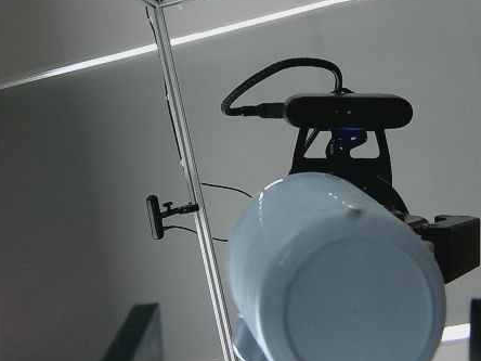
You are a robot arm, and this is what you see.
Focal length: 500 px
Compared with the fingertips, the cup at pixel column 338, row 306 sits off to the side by 0.4 in to the right.
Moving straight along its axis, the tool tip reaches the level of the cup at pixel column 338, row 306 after 0.9 in.
